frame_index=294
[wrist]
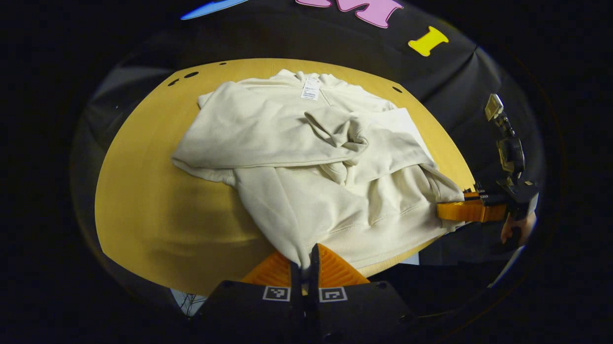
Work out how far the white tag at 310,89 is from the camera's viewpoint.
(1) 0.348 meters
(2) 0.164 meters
1
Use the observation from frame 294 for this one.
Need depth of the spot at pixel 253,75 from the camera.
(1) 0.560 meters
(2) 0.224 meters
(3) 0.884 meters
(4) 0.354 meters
4
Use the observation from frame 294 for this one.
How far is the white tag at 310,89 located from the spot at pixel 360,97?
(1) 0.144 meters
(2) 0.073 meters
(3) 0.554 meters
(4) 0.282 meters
1
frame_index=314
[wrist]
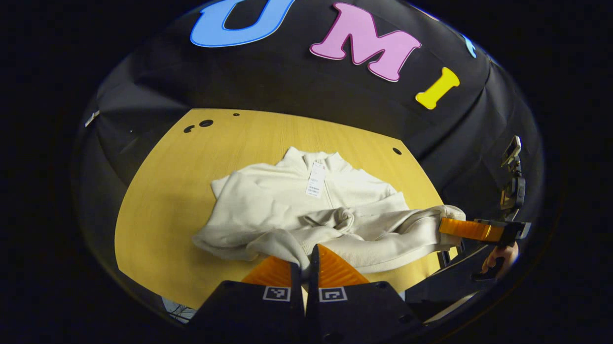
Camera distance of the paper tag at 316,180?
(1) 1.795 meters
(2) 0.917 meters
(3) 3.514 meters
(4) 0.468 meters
4
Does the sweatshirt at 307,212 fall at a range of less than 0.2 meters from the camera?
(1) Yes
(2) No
2
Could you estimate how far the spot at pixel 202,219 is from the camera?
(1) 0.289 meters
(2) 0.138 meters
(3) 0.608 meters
1
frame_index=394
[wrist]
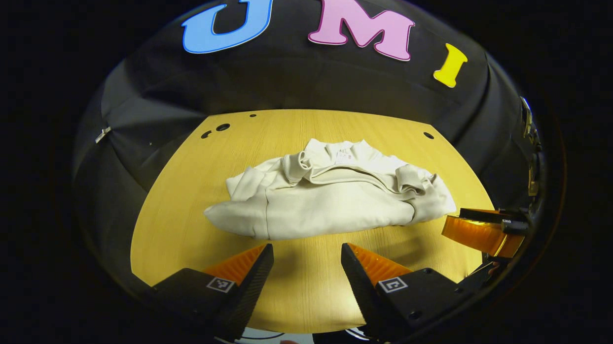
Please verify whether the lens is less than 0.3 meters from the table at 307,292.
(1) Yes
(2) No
1
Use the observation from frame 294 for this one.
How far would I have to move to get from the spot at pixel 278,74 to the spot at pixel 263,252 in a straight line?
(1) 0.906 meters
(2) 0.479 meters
2
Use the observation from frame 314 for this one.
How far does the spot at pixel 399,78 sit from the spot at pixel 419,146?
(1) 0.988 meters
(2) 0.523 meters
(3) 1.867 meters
2
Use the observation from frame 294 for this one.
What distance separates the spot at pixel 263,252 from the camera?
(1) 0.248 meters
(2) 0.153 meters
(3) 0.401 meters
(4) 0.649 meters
2
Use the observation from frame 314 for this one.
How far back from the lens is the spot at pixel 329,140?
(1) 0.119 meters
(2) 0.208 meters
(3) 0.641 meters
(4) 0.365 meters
3
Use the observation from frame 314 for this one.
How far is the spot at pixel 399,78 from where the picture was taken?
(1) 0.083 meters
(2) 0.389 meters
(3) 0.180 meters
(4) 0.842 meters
2
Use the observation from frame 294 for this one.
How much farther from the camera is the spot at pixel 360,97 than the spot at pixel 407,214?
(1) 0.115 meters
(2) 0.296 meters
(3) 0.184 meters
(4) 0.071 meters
3
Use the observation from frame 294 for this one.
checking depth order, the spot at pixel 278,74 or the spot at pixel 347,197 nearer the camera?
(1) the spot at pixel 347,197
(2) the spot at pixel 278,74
1
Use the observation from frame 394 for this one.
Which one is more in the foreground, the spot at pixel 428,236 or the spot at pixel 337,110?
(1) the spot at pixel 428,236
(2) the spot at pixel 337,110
1
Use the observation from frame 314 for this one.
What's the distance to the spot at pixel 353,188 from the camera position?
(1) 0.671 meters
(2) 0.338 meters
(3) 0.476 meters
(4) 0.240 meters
3
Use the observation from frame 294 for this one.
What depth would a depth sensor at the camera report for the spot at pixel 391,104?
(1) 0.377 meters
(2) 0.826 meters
1
